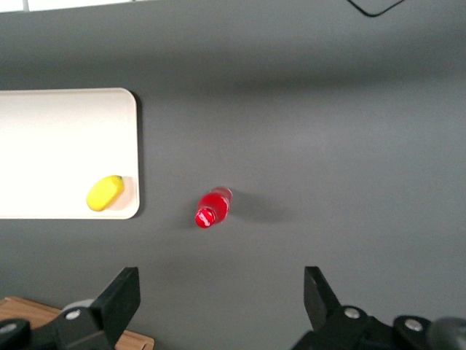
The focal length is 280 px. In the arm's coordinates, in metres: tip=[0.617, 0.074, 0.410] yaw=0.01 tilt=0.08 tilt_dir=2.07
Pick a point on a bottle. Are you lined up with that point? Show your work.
Bottle: pixel (214, 204)
Where the gripper would land: (240, 189)
Offset right in the picture ~ -0.038 m
Offset up in the picture ~ -0.009 m
Picture right, in the arm's axes = (cos(yaw), sin(yaw)) = (cos(0.01), sin(0.01)) = (1.000, 0.010)
Picture up, in the arm's axes = (-sin(yaw), cos(yaw)) = (-0.010, 1.000)
Move = offset right * picture right + offset up * picture up = -0.038 * (1.000, 0.010) + (-0.009) * (-0.010, 1.000) = (-0.038, -0.009) m
Goal = tip + move = (0.617, 0.074) + (-0.038, -0.009) = (0.579, 0.065) m
Distance to move = sqrt((-0.038)**2 + (-0.009)**2) = 0.039 m
Lined up (within 0.02 m)? 0.039 >= 0.02, so no
